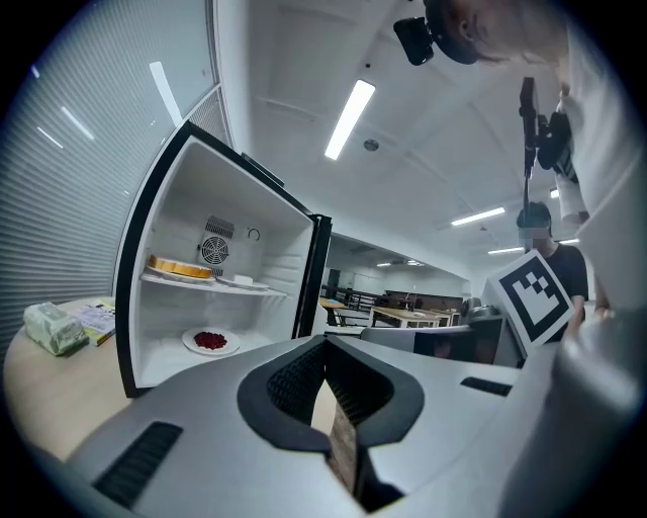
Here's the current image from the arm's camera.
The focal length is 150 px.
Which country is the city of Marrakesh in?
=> Morocco
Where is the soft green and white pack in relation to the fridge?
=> The green and white pack is on the table, to the left of the open fridge.
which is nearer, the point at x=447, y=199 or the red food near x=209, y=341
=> Pretty sure it's the red food near x=209, y=341.
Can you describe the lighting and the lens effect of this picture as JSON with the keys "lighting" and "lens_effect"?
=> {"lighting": "bright indoor ceiling lights", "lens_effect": "fisheye with dark corners"}
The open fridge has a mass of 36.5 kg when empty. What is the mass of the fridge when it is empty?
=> 36.5 kg
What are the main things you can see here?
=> There is an open fridge with plates of food, a green and white soft pack, a black gripper, a black-and-white square marker, some tables and a couple of people.
